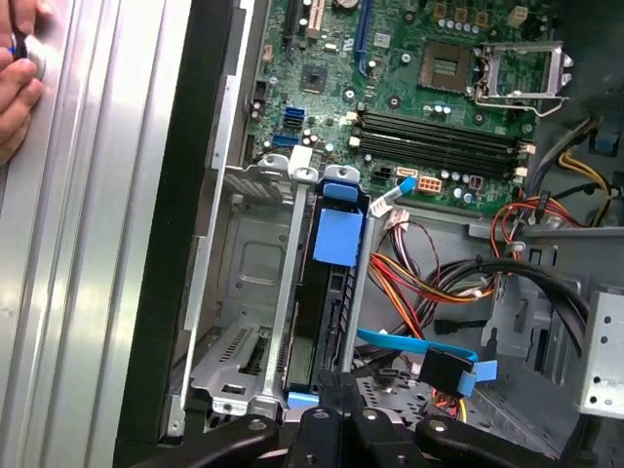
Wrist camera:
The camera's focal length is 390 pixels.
**farther from camera: pixel <163, 221> than pixel <569, 107>? True or false?**
False.

**farther from camera: pixel <409, 73> than pixel <334, 417>? True or false?**
True.

**farther from camera: pixel <528, 325> than pixel <483, 350>? True or false?**
False.

**Estimate the distance between the camera and pixel <79, 433>.**
34.8 cm.

**how far is pixel <569, 107> from pixel <409, 73> in real life**
13.5 cm.

**How far off is pixel <334, 417> from pixel <528, 325>?**
24.3 cm.

